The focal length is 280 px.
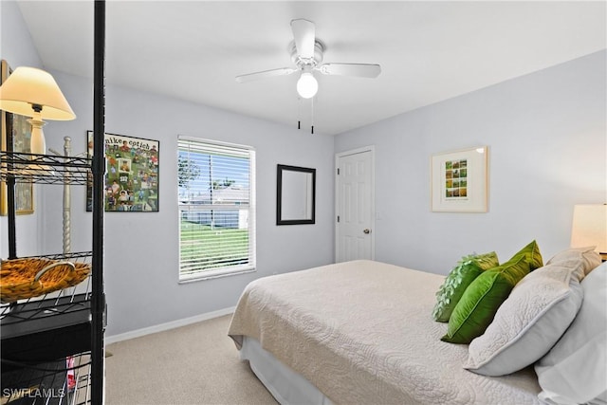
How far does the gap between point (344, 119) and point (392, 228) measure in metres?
1.63

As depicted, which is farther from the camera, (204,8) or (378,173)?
(378,173)

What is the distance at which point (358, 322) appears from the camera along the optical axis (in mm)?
1578

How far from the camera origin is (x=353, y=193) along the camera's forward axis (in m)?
4.45

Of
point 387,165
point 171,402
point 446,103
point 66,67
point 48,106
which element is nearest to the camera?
point 48,106

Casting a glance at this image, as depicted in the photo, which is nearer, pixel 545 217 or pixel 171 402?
pixel 171 402

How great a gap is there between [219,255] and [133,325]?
113cm

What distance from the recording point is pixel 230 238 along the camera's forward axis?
146 inches

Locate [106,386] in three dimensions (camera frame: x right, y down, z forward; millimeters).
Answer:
(-1465, 1369, 2117)

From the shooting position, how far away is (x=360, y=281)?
2410 millimetres

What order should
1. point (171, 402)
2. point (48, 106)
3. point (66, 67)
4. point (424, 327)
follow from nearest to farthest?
point (48, 106)
point (424, 327)
point (171, 402)
point (66, 67)

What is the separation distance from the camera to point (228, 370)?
232 centimetres

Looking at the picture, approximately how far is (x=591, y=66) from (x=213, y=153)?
12.1ft

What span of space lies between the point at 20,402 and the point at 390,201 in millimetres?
3719

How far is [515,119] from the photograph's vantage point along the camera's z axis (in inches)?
107

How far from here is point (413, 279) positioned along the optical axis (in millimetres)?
2451

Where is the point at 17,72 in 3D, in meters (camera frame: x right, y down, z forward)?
(-0.99, -0.45, 0.98)

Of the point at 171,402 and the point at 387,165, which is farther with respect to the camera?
the point at 387,165

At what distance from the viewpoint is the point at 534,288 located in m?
1.08

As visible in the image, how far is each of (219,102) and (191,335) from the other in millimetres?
2579

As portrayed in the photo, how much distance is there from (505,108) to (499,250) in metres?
1.40

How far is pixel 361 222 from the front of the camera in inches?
170

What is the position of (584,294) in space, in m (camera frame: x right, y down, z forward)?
(1.04, 0.34, 1.05)
